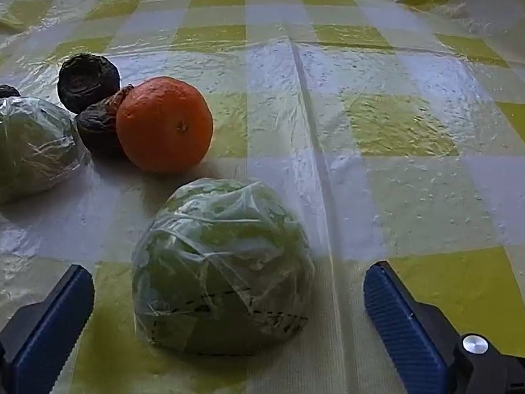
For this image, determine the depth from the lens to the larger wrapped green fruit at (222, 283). 94mm.
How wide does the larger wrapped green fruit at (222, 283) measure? 57mm.
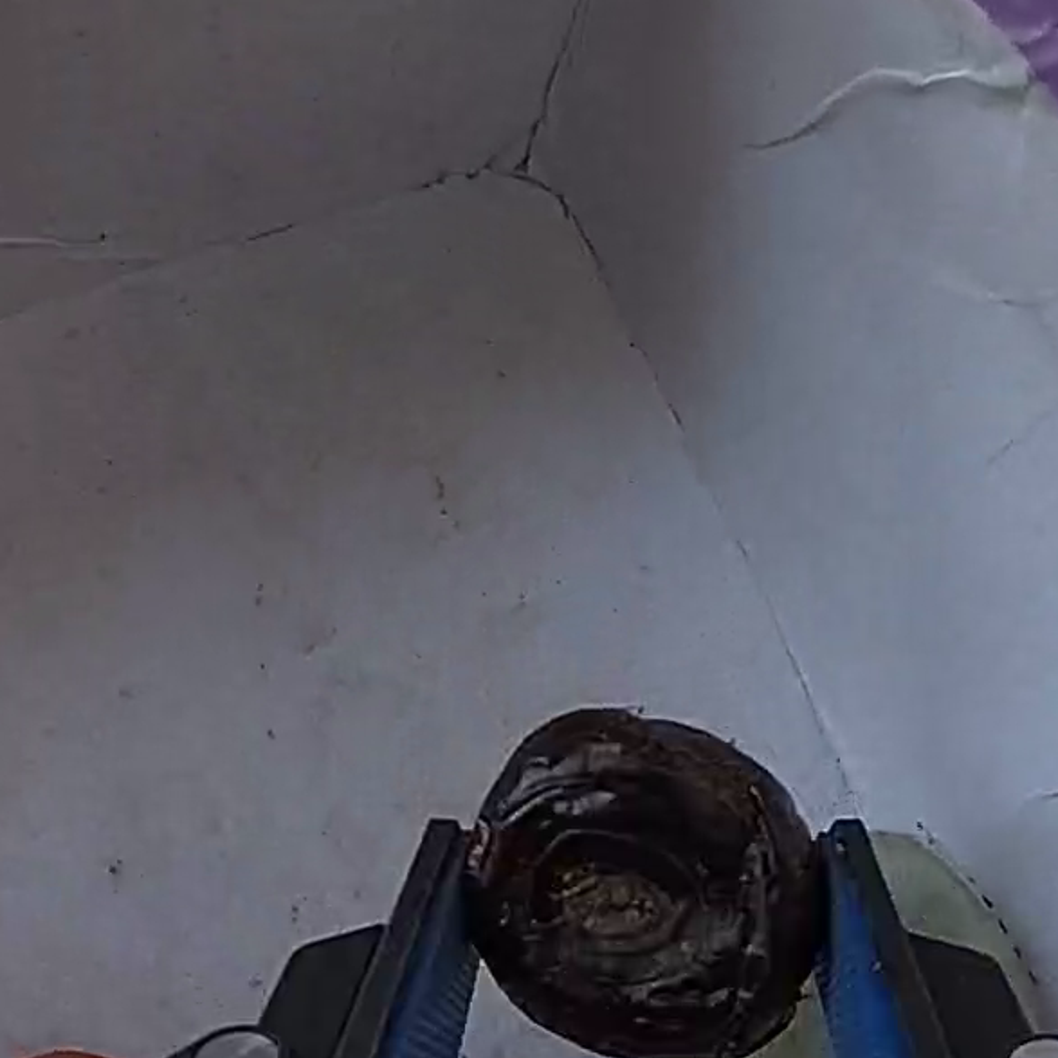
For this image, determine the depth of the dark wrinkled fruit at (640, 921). 111mm.
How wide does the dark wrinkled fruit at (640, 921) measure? 39mm.
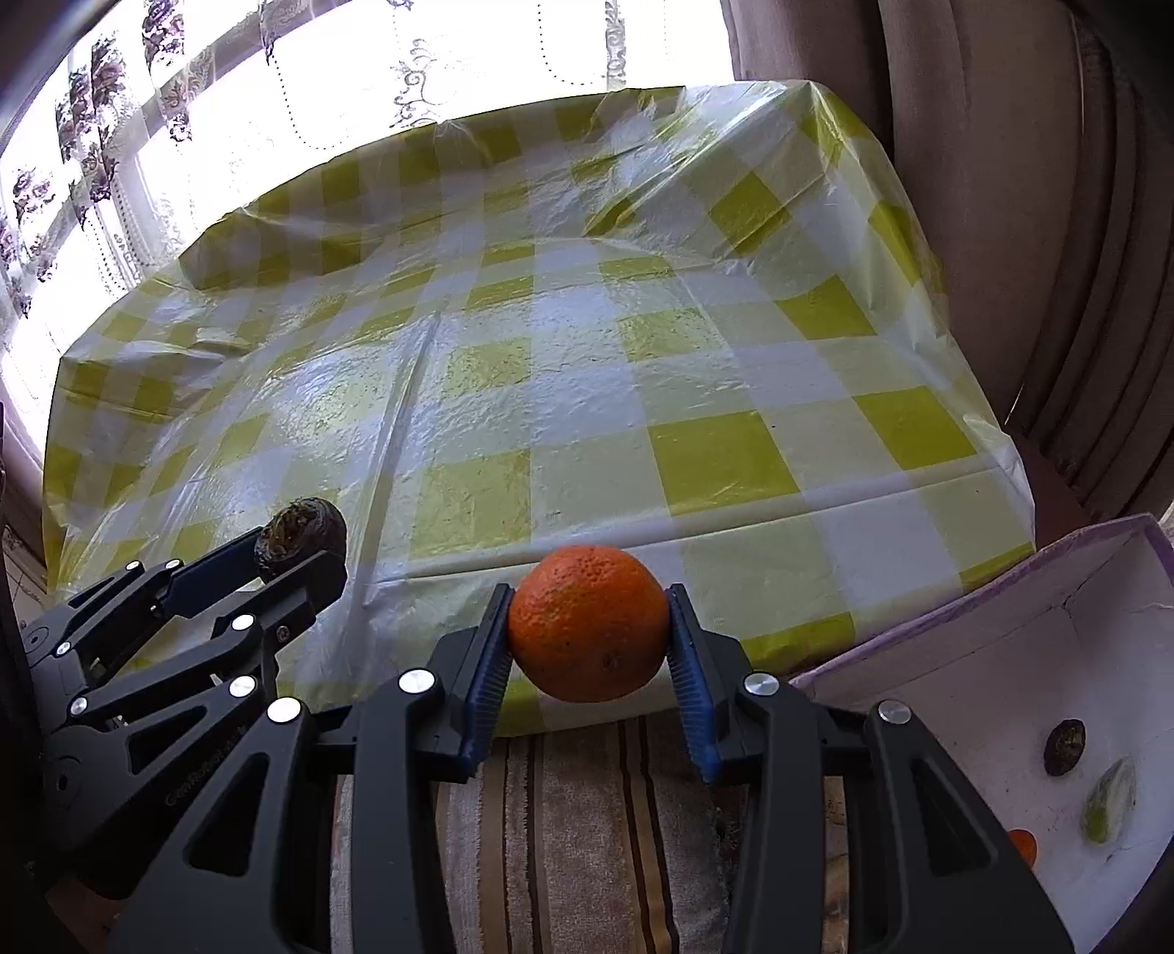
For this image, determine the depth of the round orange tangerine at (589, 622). 97mm.
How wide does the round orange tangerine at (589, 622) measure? 39mm.
